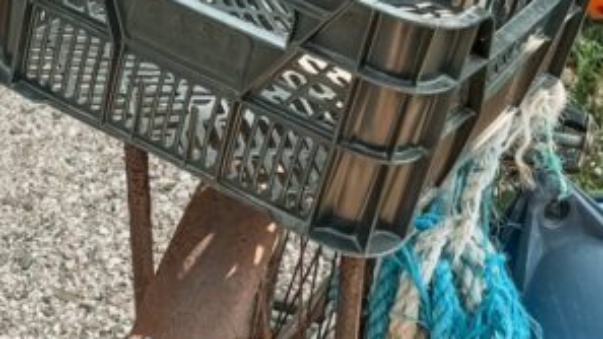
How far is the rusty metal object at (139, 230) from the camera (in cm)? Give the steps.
Opposite edges: (132, 148), (141, 307)
Real size ~ 19.8 cm
Size in pixels = sqrt((141 - 132)**2 + (307 - 148)**2) = 159 px
Focal length ~ 1490 px
Distance from the camera = focal length * real size / size in pixels = 1490 * 19.8 / 159 = 185.5 cm
